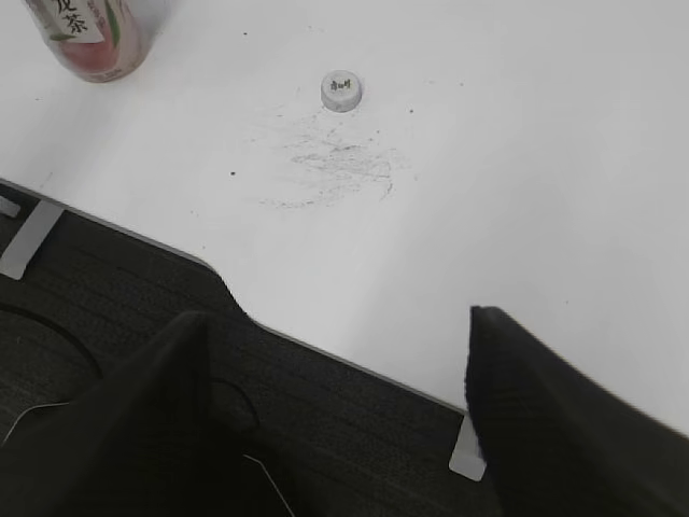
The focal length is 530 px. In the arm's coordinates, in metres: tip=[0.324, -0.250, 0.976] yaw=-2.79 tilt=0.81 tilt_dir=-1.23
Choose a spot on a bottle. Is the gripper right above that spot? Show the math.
Bottle: at (94, 38)
Going straight down, the gripper lands at: (331, 439)
Error right in the image ~ -0.165 m
Error up in the image ~ 0.248 m
Image right, in the arm's axes = (cos(yaw), sin(yaw)) = (cos(-2.79), sin(-2.79)) = (-0.939, -0.344)
Image up, in the arm's axes = (-sin(yaw), cos(yaw)) = (0.344, -0.939)
Move = error right * image right + error up * image up = -0.165 * (-0.939, -0.344) + 0.248 * (0.344, -0.939) = (0.240, -0.176) m
Target = tip + move = (0.324, -0.250) + (0.240, -0.176) = (0.564, -0.426) m
Distance to move = sqrt(0.240**2 + (-0.176)**2) = 0.298 m
Lined up (within 0.02 m)? 0.298 >= 0.02, so no
